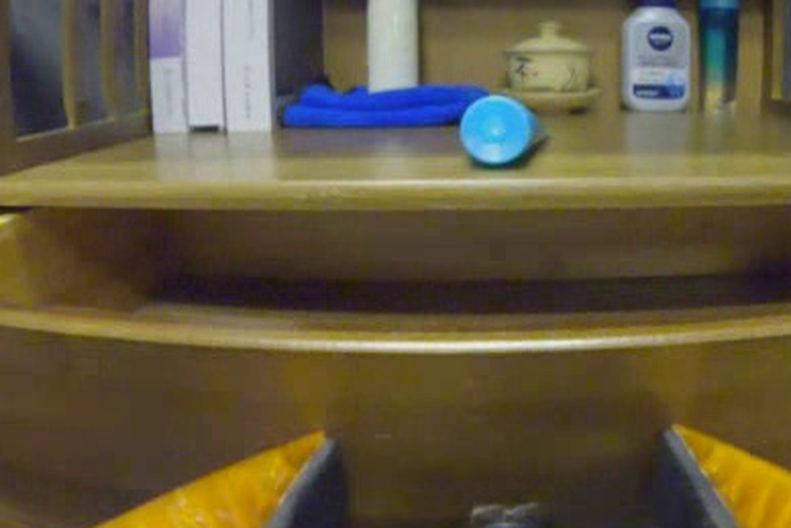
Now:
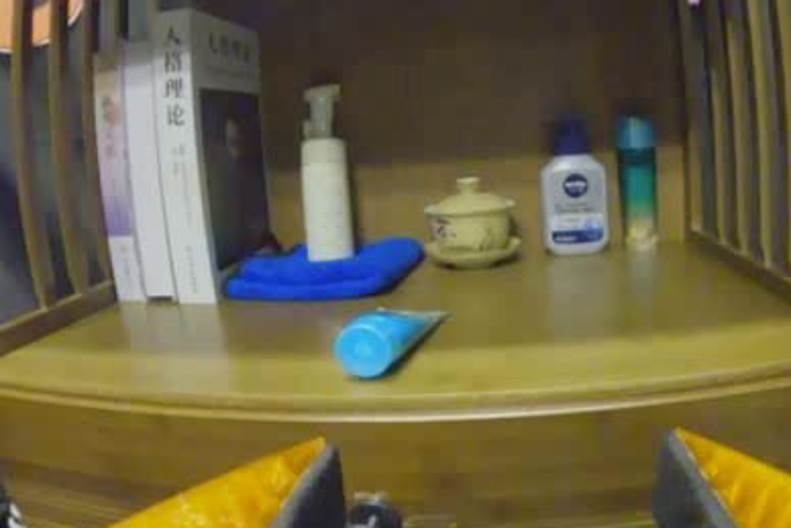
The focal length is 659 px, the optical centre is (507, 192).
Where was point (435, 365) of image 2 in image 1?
[560, 163]
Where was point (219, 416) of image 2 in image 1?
[303, 205]
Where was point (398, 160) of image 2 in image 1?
[469, 4]
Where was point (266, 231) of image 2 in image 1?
[319, 71]
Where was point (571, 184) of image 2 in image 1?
[656, 36]
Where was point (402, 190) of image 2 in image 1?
[470, 36]
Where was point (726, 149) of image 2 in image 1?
out of view
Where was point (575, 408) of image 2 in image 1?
[742, 196]
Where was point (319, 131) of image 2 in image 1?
out of view
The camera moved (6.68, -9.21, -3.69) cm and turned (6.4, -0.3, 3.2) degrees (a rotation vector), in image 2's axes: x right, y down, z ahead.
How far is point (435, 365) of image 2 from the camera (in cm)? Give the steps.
Same point in image 1: (560, 163)
Lens distortion: too large to triangulate
Depth ≈ 35.0 cm
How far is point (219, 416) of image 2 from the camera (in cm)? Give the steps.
Same point in image 1: (303, 205)
Lens distortion: too large to triangulate
Depth ≈ 29.4 cm
